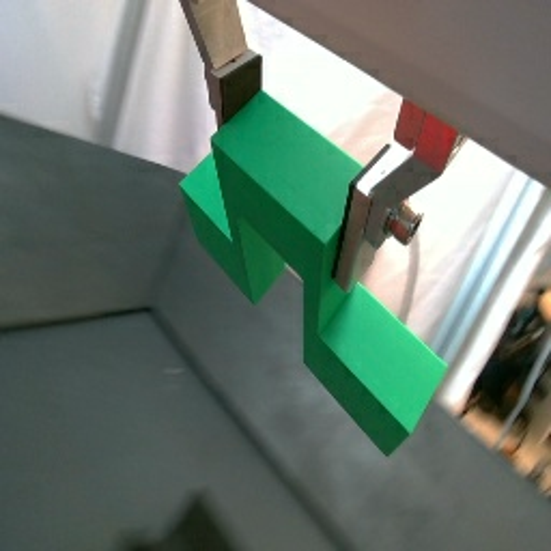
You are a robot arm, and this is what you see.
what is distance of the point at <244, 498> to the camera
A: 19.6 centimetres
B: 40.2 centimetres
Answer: B
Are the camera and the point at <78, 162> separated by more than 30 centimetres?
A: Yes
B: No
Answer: A
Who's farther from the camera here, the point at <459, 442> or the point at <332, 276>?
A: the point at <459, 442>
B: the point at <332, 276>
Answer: A
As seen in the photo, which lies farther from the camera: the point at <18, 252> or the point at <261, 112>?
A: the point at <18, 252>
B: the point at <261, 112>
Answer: A
